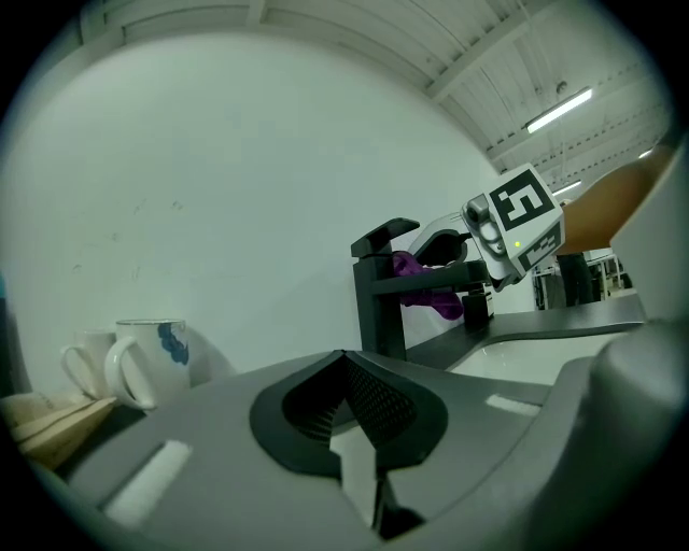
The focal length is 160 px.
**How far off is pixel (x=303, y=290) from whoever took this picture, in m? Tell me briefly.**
Estimated at 0.223 m.

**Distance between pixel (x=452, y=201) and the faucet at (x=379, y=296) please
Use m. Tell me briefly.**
Approximately 0.516 m.

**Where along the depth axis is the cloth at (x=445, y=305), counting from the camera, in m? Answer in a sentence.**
I'd estimate 0.193 m.

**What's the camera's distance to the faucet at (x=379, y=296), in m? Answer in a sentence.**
I'd say 0.183 m.

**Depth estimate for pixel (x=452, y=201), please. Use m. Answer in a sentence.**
I'd say 0.471 m.

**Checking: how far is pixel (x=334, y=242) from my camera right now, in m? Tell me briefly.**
About 0.258 m from the camera.

